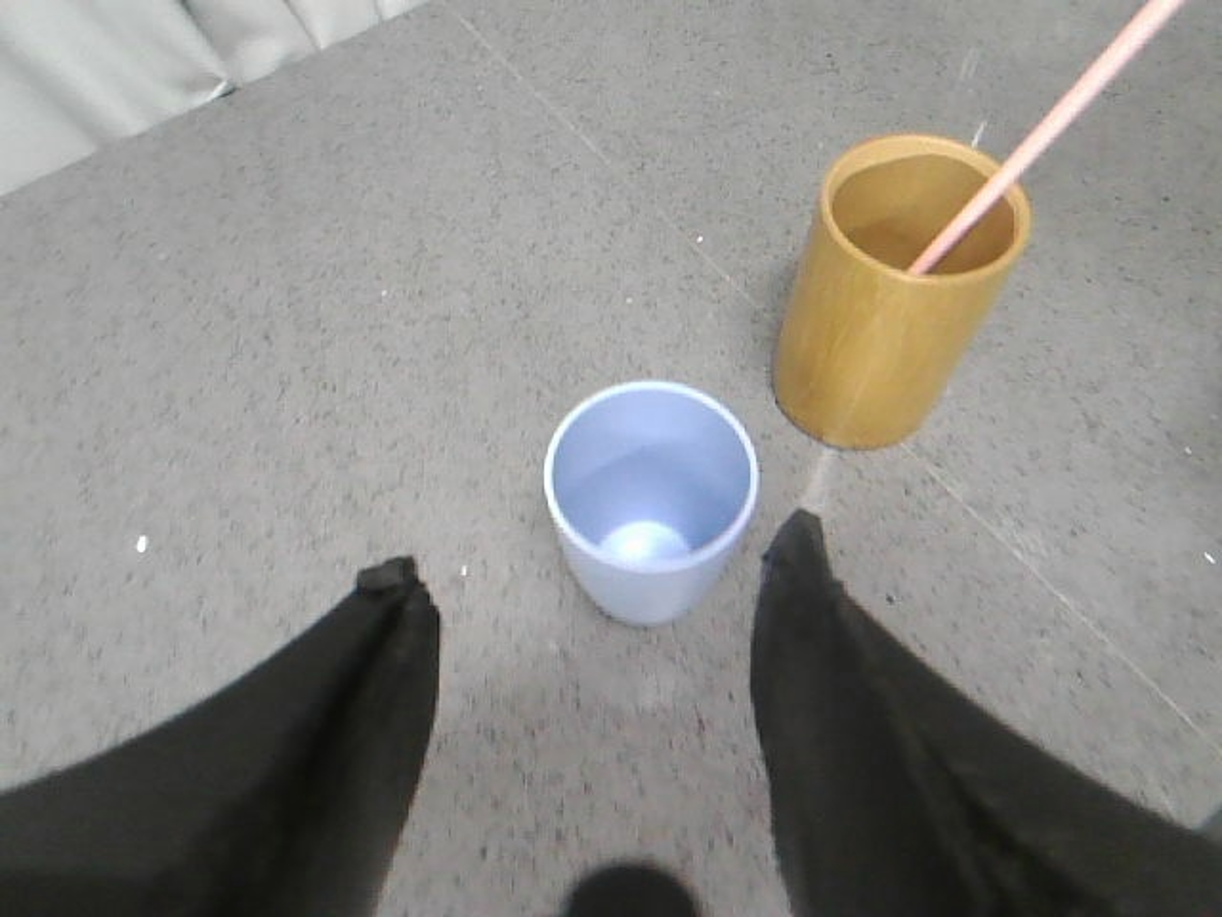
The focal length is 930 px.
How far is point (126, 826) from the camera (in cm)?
6.3
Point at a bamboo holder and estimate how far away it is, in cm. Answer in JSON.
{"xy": [894, 314], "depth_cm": 36.6}
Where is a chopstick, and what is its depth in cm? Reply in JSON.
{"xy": [1039, 132], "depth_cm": 32.5}
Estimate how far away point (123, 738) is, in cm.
39.9
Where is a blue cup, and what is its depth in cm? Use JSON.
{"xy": [652, 501], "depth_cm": 42.2}
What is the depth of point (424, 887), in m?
0.368
